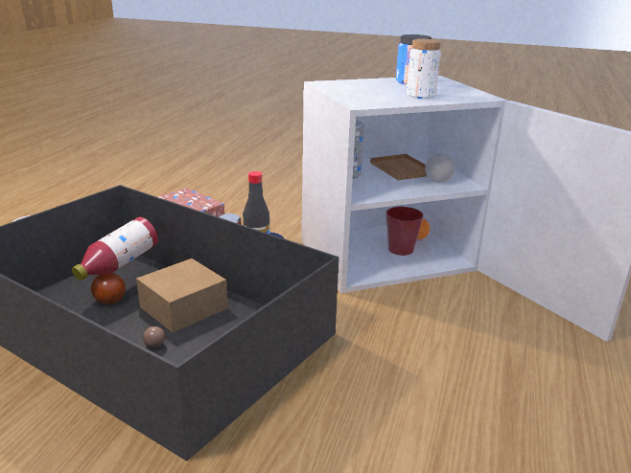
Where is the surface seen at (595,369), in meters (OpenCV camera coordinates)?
(0.509, 0.242, 1.076)

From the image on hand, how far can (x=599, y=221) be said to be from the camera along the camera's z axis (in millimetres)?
1109

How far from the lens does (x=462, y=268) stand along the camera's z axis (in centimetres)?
138.8

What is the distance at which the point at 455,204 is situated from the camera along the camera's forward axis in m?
1.45

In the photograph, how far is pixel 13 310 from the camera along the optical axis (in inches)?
39.75

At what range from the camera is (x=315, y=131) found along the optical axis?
131.9 cm

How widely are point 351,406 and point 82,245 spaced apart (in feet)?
2.40

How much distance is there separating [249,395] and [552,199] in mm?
705

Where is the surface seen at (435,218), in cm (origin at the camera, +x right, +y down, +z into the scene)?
(31.1, -4.6, 154.2)

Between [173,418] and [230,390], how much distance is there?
10.1 centimetres

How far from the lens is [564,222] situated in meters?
1.17

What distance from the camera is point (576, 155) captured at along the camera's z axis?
1121mm

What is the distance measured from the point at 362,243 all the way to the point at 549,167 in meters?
0.49

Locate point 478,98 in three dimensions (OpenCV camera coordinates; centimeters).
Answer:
(33.8, -28.8, 124.9)

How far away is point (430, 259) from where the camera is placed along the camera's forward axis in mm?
1427

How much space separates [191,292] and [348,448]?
17.41 inches

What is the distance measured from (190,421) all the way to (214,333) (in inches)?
12.36

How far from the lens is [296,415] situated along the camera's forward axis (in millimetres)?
950
